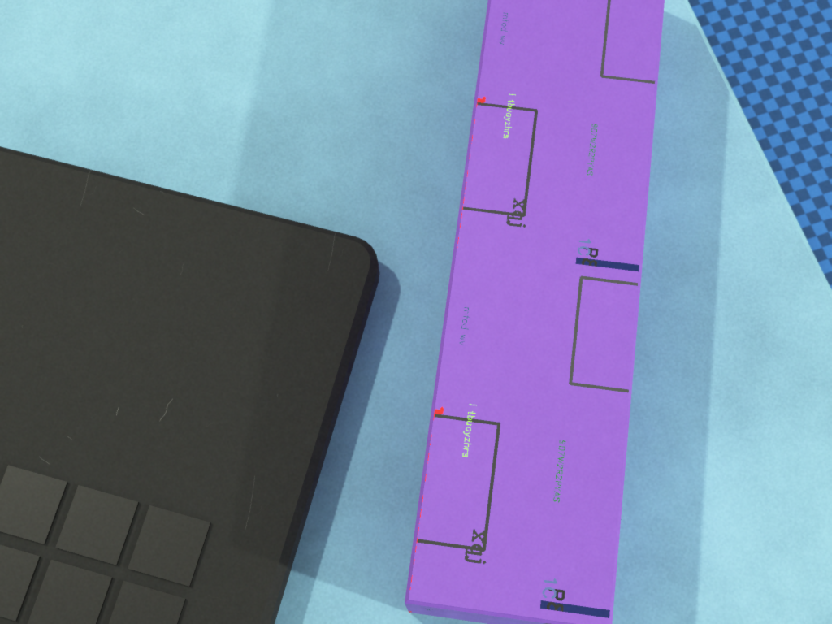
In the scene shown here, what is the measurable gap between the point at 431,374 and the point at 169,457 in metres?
0.072

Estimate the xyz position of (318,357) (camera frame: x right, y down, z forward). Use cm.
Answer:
(-2.5, 1.2, 29.3)

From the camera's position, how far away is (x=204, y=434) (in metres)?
0.288

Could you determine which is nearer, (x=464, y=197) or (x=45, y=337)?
(x=464, y=197)

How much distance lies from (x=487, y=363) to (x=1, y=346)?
130 millimetres

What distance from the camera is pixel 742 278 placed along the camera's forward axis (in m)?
0.310

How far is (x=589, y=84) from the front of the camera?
0.933ft

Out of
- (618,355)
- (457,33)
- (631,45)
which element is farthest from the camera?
(457,33)

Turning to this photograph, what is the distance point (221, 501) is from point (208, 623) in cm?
2.9

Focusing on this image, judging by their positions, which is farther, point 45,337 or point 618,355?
point 45,337

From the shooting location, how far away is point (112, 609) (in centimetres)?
27.5

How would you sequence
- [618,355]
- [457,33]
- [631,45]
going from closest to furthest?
[618,355], [631,45], [457,33]

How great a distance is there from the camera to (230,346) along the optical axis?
295 mm

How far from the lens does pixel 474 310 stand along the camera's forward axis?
267 mm

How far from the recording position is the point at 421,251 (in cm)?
31.5

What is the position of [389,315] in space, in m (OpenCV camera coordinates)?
(-0.007, 0.001, 0.309)

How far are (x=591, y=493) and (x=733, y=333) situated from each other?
0.078 metres

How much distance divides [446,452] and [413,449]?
0.138ft

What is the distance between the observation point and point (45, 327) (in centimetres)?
29.7

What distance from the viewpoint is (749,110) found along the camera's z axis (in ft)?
4.337

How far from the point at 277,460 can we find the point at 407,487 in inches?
1.38

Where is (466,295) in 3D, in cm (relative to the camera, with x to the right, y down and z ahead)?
(1.2, -0.4, 26.8)

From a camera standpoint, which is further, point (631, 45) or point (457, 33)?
point (457, 33)
